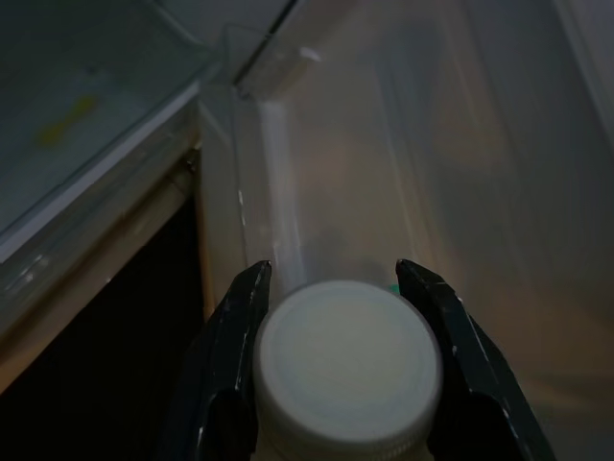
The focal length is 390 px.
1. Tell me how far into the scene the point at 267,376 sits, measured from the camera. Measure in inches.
About 3 in
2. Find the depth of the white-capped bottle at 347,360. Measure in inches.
About 3 in
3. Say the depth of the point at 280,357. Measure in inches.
About 3 in
